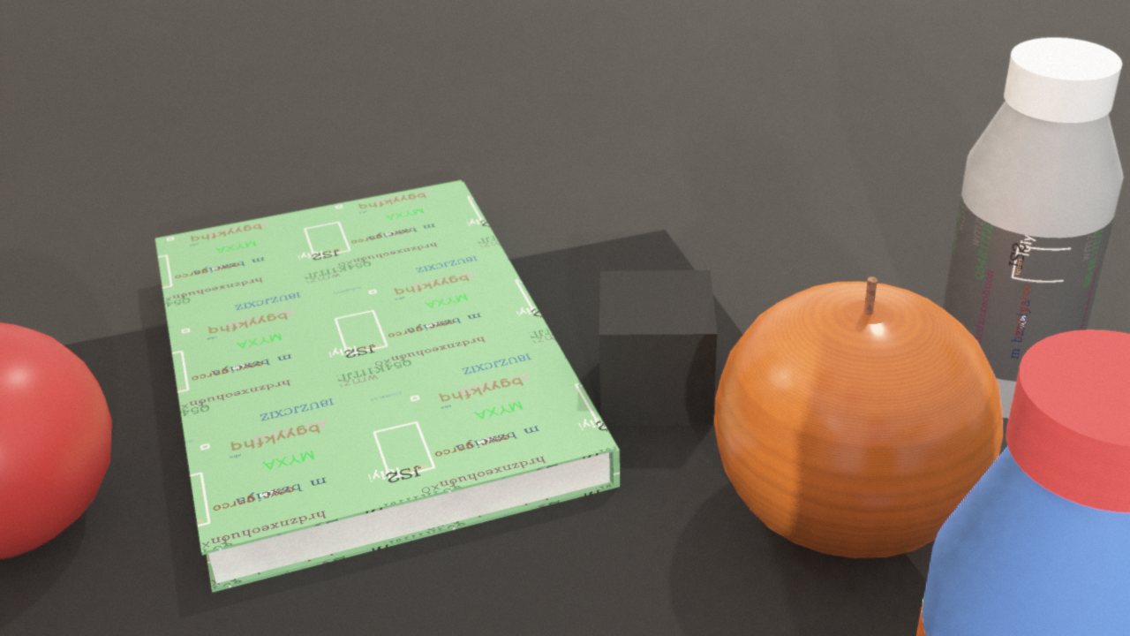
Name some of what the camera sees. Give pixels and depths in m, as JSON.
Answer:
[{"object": "book", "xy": [366, 382], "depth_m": 0.412}]

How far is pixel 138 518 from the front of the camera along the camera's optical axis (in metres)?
0.387

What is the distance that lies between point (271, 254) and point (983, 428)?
0.269 m

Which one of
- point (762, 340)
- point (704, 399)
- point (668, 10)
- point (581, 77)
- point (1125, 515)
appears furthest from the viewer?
point (668, 10)

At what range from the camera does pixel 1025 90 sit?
365mm

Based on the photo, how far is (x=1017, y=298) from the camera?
0.389 metres

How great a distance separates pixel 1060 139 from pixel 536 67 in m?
0.339

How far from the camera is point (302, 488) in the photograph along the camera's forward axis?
14.63 inches

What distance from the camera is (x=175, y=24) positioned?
721 millimetres

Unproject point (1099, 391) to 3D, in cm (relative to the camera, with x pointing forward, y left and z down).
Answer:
(19.9, -8.3, 1.1)

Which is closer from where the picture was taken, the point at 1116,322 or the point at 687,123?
the point at 1116,322

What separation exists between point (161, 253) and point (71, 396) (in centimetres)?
13.4

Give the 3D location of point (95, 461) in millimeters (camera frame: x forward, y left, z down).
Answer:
(364, 133, 41)

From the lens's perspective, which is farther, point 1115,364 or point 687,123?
point 687,123

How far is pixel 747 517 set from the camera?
378 millimetres

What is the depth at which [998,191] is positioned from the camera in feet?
1.233

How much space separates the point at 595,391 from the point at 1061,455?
0.243 m

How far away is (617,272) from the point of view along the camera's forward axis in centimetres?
42.3
